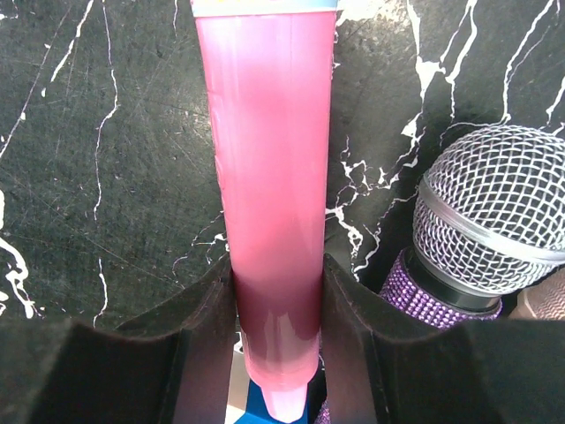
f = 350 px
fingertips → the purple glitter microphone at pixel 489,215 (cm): 8
